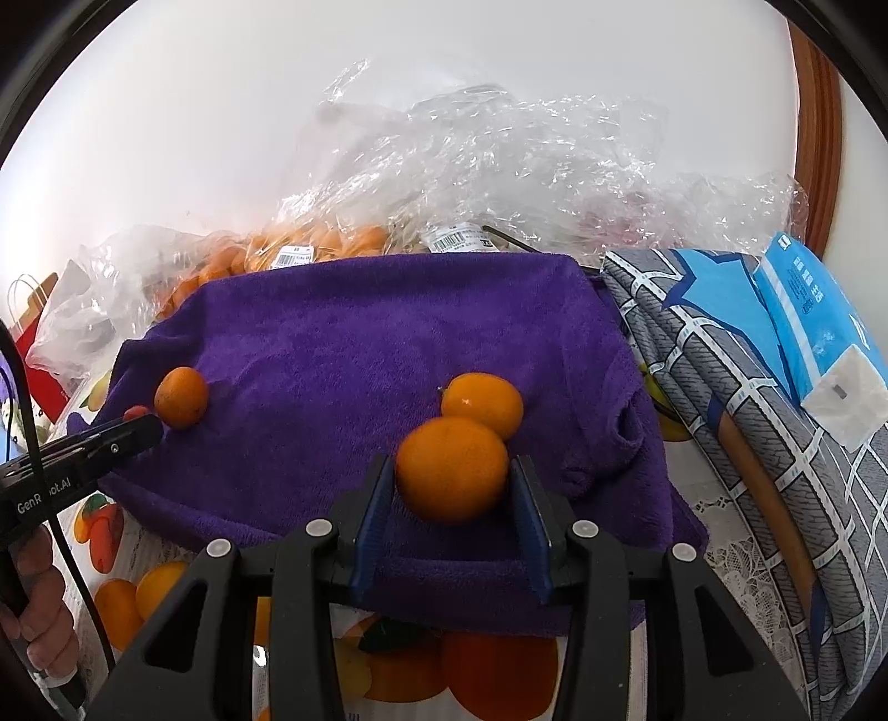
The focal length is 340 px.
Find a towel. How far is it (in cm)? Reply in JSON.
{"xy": [322, 364], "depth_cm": 20.7}
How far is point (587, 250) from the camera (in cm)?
23.9
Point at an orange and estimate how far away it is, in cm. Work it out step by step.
Position in the image: (451, 466)
Edges: (395, 470), (506, 470)
Apparent size = 506 - 395 = 111 px
True size ~ 3.7 cm
Depth = focal length * true size / apparent size = 340 * 3.7 / 111 = 11.3 cm
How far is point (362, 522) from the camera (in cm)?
7.9
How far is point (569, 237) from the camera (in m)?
0.249
